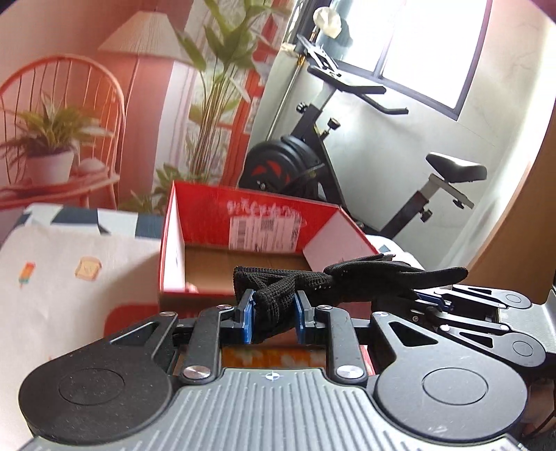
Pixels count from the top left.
Of the two, the surface at (401, 301) and the surface at (79, 128), which one is farther back?
surface at (79, 128)
Quick check: how far is the surface at (183, 271) from the surface at (91, 244), in centimeters? Number only.
18.5
Give a pixel on an open red strawberry box, and its distance along the optical axis in centimeters.
(250, 214), 43.8 cm
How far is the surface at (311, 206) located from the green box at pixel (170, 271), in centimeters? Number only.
Green box not visible.
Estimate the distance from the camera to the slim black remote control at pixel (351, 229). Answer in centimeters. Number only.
No slim black remote control visible.
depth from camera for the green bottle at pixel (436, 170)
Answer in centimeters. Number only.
Not found.
Quick one: depth of the white printed cloth at pixel (70, 264), in centimeters? Number only.
32.0
Looking at this photo, what's the depth of the exercise bike at pixel (286, 163), in centimeters? Number only.
116.9
